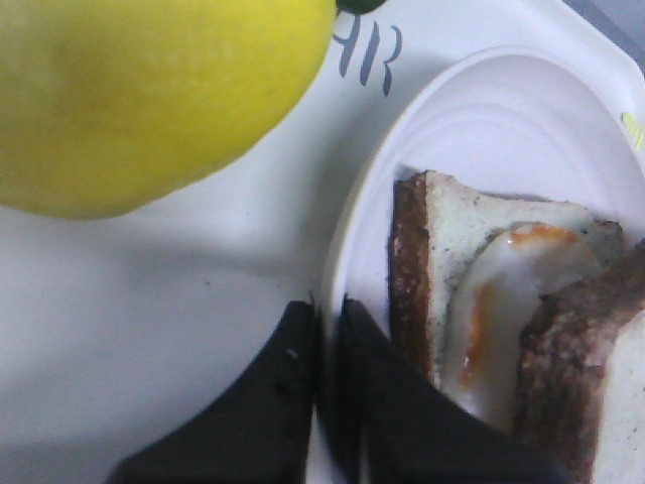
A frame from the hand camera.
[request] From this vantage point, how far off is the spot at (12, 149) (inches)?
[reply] 3.1
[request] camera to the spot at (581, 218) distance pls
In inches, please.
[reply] 7.6
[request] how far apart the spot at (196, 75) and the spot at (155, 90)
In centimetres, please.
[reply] 0.7
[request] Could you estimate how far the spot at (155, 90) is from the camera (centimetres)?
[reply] 8.0
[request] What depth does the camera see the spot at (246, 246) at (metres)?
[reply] 0.149
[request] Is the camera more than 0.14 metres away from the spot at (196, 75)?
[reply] No
